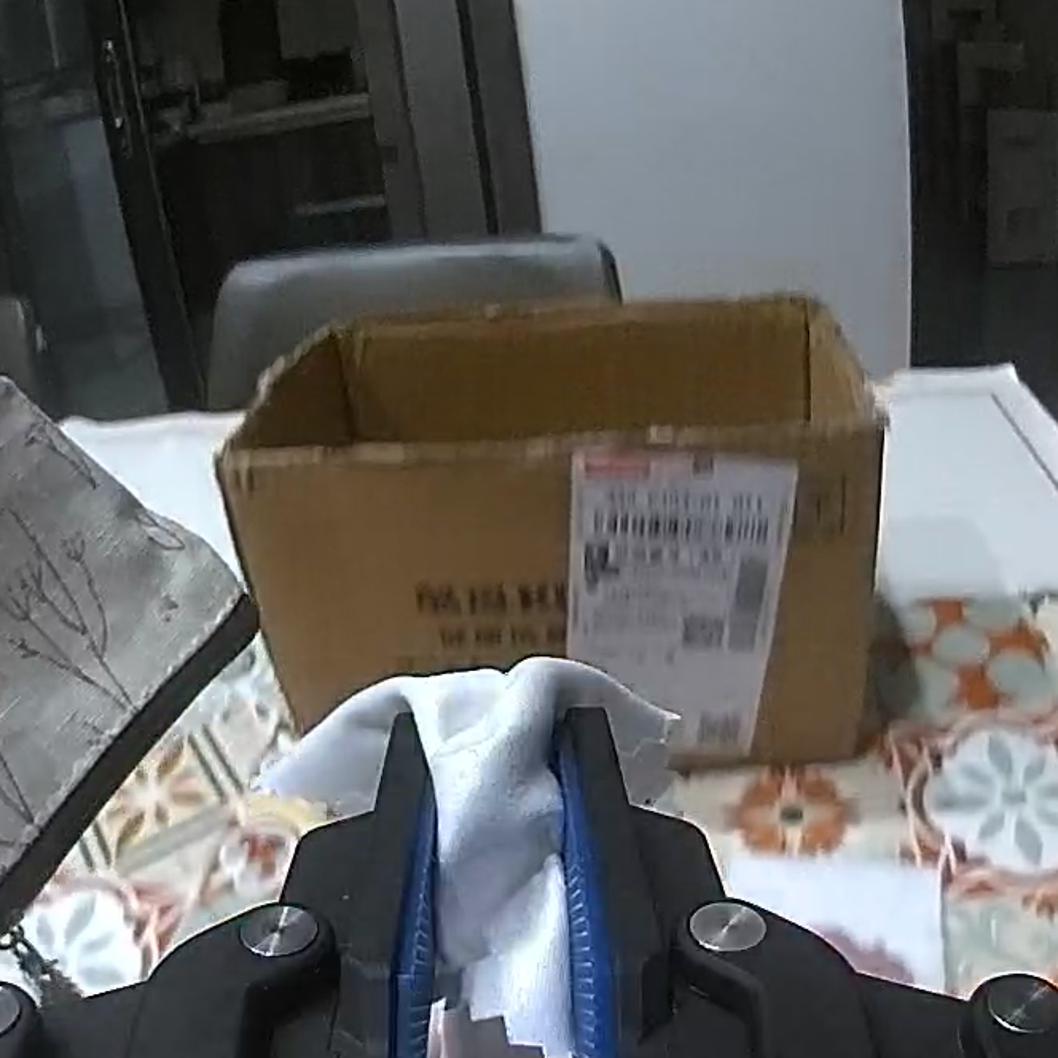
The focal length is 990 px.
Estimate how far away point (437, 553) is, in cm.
34.0
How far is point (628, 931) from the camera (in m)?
0.08
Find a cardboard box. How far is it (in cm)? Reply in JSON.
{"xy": [395, 472], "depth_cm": 32.8}
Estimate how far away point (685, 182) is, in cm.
143.3
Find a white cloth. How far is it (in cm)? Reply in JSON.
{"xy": [483, 724], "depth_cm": 12.4}
